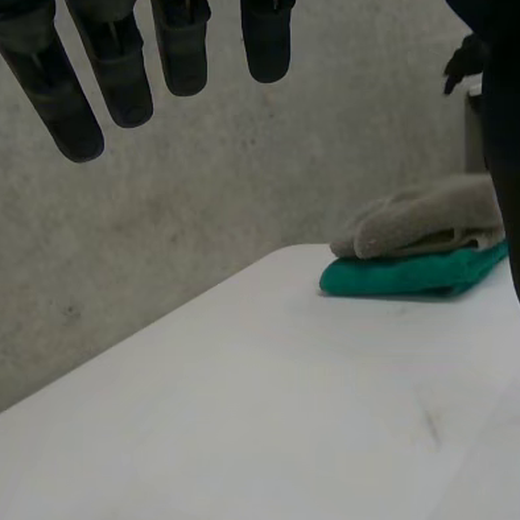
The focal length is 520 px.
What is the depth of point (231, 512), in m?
0.369
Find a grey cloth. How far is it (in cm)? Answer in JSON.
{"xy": [444, 215], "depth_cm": 61.1}
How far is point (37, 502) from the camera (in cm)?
44.1
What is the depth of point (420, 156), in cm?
143.1
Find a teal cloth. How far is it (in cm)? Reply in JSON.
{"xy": [449, 275], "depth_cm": 56.9}
